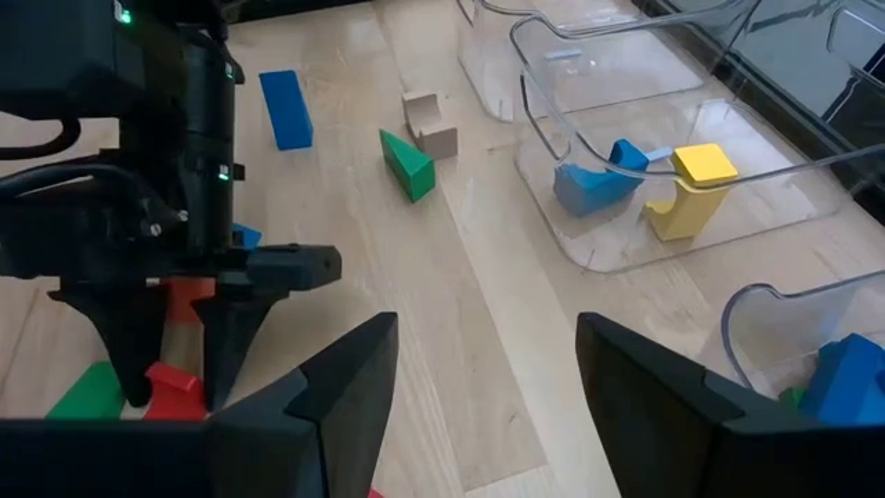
<question>Which edge of the photo, left or right, is the red block at pixel (176, 400) nearer to?</question>
<answer>Left</answer>
<question>Going to the red block at pixel (176, 400) after the wooden block at pixel (410, 163), would the gripper head right or left?</question>
<answer>Left</answer>
<question>Comparing closeness to the camera, which of these claims is a mistake: the red block at pixel (176, 400) is nearer or the blue block at pixel (286, 108) is nearer?</question>
<answer>The blue block is nearer</answer>
<question>Of the statements the red block at pixel (176, 400) is nearer or the blue block at pixel (286, 108) is nearer, regarding closeness to the lens, which one is an error?</question>
<answer>The blue block is nearer</answer>
<question>Pulling the yellow block at pixel (681, 216) toward the side edge of the photo it's farthest from: right or left?</question>
<answer>Left</answer>
